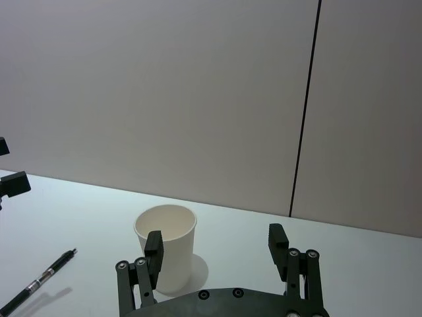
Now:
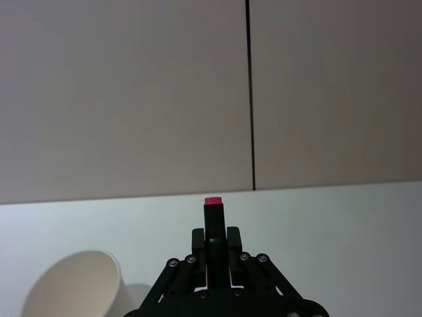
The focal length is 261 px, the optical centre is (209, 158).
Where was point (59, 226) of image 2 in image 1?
hidden
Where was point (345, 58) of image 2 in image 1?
[374, 139]
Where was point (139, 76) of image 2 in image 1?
[233, 128]
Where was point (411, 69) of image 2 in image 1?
out of view
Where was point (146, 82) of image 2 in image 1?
[236, 132]
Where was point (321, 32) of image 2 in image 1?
[357, 120]
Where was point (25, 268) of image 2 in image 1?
[122, 236]
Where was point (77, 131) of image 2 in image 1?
[180, 156]
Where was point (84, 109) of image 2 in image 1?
[190, 142]
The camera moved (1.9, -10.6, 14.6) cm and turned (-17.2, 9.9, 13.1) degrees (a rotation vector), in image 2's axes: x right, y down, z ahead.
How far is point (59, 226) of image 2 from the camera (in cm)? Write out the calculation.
Match in image 1: hidden, so can't triangulate
Estimated depth ≈ 40.8 cm
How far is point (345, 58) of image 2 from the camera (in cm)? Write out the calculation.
Match in image 1: (374, 139)
Lens distortion: small
Without the rotation = (374, 139) rotated by (17.2, -9.9, -13.1) degrees = (311, 29)
Disparity in x = 311 - 345 = -34 px
Pixels from centre = 311 - 209 = 102 px
Depth = (focal length × move right - pixels from centre × move ahead) / disparity = (261 × 1.9 - 102 × 14.6) / (-34) = (495.9 - 1489.2) / (-34) = -993.3 / (-34) = 29.2 cm
